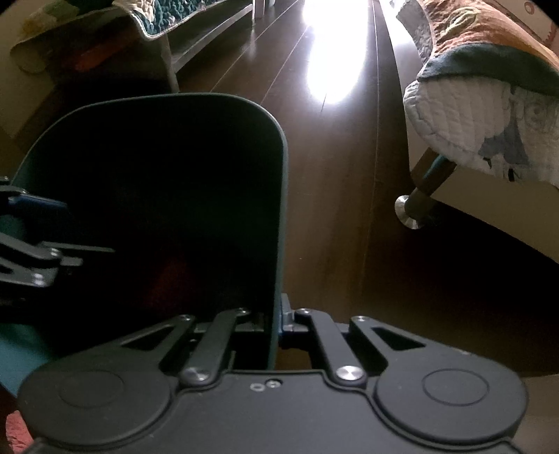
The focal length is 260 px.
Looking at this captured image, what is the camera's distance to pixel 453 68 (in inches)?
6.22

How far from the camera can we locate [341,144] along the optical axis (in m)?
0.514

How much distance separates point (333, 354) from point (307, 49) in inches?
35.47

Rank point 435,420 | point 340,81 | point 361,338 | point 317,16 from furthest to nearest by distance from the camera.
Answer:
1. point 317,16
2. point 340,81
3. point 361,338
4. point 435,420

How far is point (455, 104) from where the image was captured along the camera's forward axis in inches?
6.64

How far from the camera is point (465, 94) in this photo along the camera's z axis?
159 millimetres

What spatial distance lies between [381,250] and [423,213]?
0.113 m

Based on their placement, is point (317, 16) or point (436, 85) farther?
point (317, 16)

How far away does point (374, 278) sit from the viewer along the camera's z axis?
0.405 m

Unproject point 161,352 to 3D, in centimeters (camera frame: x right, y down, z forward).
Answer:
(-3.3, 3.3, 6.5)

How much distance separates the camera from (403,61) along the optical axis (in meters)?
0.379

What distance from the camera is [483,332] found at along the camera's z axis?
0.364 meters

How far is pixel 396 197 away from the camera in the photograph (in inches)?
18.43

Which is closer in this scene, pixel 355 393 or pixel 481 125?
pixel 355 393

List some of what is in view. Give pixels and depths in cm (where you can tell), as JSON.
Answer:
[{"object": "bed leg", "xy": [416, 203], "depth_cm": 41.4}, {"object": "patchwork bedspread", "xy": [482, 98]}]

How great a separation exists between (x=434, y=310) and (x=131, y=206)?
18.68 inches

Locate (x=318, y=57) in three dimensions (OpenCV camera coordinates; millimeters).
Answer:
(136, -561, 666)

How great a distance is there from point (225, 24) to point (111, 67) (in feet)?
1.157
